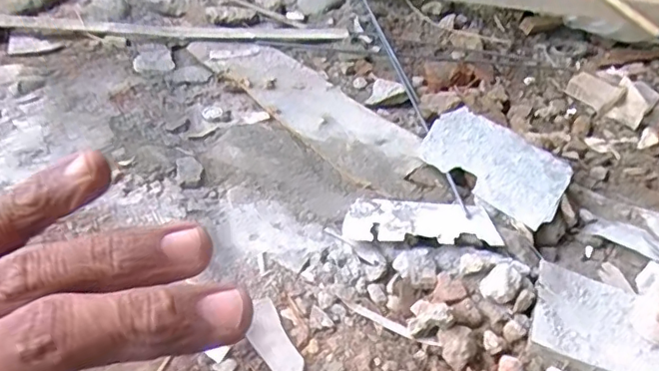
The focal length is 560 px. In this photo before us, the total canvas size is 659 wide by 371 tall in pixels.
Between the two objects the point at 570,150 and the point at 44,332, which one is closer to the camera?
the point at 44,332

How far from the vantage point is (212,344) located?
0.160 m

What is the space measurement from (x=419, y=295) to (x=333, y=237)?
143 millimetres

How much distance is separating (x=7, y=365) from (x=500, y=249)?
729 millimetres

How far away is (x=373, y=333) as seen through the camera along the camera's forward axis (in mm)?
693

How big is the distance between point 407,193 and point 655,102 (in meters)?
0.603

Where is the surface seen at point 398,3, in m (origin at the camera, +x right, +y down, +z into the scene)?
(0.169, -0.445, 1.369)

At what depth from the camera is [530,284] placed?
0.750 metres

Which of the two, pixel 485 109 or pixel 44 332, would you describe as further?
pixel 485 109

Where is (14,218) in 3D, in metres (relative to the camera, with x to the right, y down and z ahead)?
(-0.099, 0.011, 0.176)

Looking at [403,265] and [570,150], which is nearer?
[403,265]

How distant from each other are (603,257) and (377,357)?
40.6 cm

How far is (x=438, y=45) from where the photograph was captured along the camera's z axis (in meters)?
1.248

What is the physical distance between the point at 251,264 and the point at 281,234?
2.70 inches

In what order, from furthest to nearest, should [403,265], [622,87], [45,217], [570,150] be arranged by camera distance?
1. [622,87]
2. [570,150]
3. [403,265]
4. [45,217]

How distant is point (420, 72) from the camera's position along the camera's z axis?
1.172 meters

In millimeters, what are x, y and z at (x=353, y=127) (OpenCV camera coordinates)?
(43, -104, 995)

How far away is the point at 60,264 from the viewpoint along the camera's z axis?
0.533 ft

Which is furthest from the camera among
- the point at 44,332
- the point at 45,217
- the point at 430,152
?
the point at 430,152

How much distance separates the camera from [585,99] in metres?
1.150

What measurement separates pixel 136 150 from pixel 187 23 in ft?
1.577

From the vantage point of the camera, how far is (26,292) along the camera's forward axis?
0.161 meters

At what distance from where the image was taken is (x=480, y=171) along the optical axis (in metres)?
0.901
